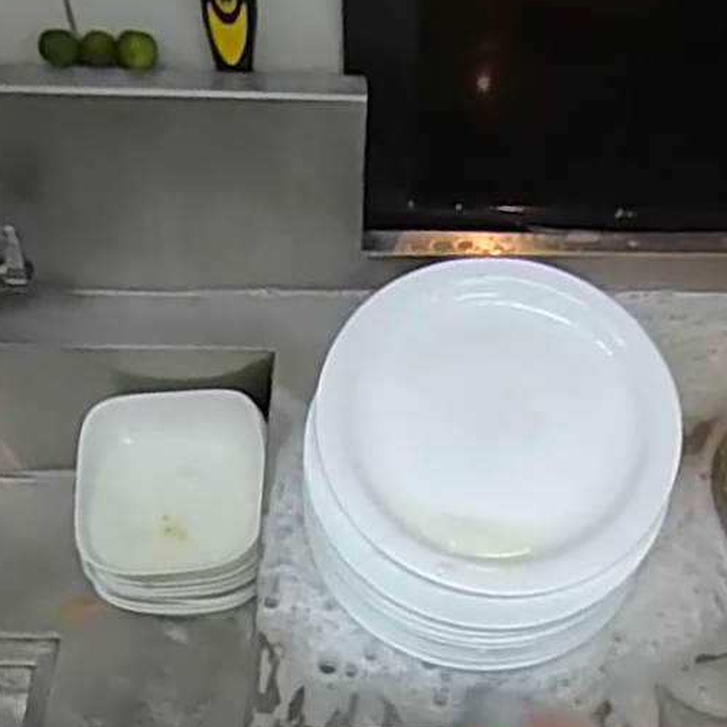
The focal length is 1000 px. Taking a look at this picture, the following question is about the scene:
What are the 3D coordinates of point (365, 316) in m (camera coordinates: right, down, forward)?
(0.002, -0.031, 0.663)

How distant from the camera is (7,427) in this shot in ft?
2.908

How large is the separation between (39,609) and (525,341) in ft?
1.746

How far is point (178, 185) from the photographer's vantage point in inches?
31.08

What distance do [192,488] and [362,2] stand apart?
392mm

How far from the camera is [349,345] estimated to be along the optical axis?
25.91 inches

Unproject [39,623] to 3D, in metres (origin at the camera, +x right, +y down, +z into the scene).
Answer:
(-0.290, 0.234, 0.897)

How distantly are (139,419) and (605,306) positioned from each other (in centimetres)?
38.6

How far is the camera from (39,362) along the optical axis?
85.4 centimetres

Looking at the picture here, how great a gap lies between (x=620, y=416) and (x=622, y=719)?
0.190 meters

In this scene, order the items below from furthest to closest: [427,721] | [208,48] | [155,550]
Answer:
[155,550], [208,48], [427,721]

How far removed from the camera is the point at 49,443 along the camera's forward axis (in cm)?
89.8

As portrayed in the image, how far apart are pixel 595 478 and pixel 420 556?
0.119 m

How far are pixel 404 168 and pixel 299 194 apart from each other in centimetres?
8.2

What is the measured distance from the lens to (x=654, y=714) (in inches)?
24.24

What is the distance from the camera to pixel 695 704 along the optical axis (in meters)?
0.620

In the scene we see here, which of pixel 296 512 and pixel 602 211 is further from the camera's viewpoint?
pixel 602 211

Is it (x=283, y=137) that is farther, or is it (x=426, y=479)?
(x=283, y=137)

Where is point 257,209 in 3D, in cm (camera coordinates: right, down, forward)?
(-8.2, -11.9, 78.8)

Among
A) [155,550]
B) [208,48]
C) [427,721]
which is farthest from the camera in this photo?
[155,550]

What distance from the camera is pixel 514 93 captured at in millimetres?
829

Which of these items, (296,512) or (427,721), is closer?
(427,721)

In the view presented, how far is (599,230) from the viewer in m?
0.829
